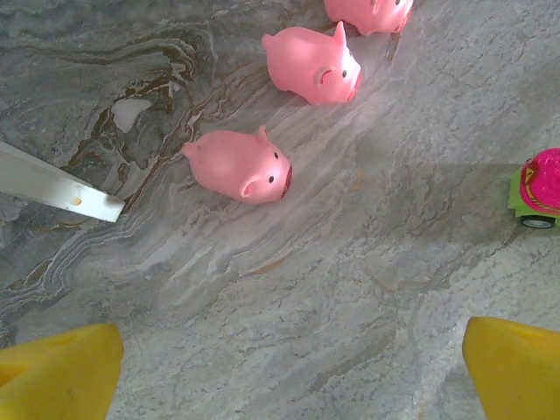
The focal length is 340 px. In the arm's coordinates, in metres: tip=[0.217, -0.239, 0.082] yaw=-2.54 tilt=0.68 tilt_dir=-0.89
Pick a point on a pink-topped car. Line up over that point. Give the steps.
Pink-topped car: at (534, 200)
Going straight down, the gripper lands at: (298, 320)
Error right in the picture ≈ 0.098 m
Error up in the picture ≈ 0.049 m
Picture right, in the arm's axes = (cos(yaw), sin(yaw)) = (cos(-2.54), sin(-2.54)) = (-0.824, -0.566)
Picture up, in the arm's axes = (-sin(yaw), cos(yaw)) = (0.566, -0.824)
Move = error right × picture right + error up × picture up = 0.098 × (-0.824, -0.566) + 0.049 × (0.566, -0.824) = (-0.053, -0.096) m
New position = tip + move = (0.217, -0.239) + (-0.053, -0.096) = (0.164, -0.335) m
Distance to move = √((-0.053)² + (-0.096)²) = 0.110 m
Lined up before the move (within 0.02 m)? 0.110 ≥ 0.02, so no
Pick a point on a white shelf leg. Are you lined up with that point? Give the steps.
White shelf leg: at (28, 177)
Going straight down, the gripper lands at: (298, 320)
Error right in the picture ≈ -0.089 m
Error up in the picture ≈ 0.050 m
Picture right, in the arm's axes = (cos(yaw), sin(yaw)) = (cos(-2.54), sin(-2.54)) = (-0.824, -0.566)
Picture up, in the arm's axes = (-sin(yaw), cos(yaw)) = (0.566, -0.824)
Move = error right × picture right + error up × picture up = -0.089 × (-0.824, -0.566) + 0.050 × (0.566, -0.824) = (0.102, 0.009) m
New position = tip + move = (0.217, -0.239) + (0.102, 0.009) = (0.319, -0.230) m
Distance to move = √(0.102² + 0.009²) = 0.102 m
Lined up (within 0.02 m)? 0.102 ≥ 0.02, so no
